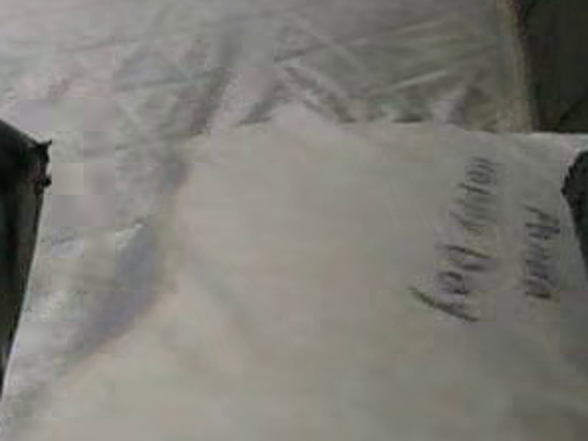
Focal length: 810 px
> Distance from camera: which is greater, the surface at 185,392 or the surface at 269,142?
The surface at 269,142.
> Distance from camera: which is greater, the surface at 426,239 or the surface at 76,263?
The surface at 76,263.
> Distance from camera: which is greater, the surface at 144,406 or the surface at 481,356?
The surface at 481,356.
> Can you tell if the surface at 316,302 is more than 0.7 meters away from the camera? Write 1 for yes and 0 for no.
0
> The surface at 481,356 and the surface at 269,142: distance in m?
0.217 meters.
> How far do you reckon the surface at 144,406 is from the surface at 316,302 in m?
0.094 meters.
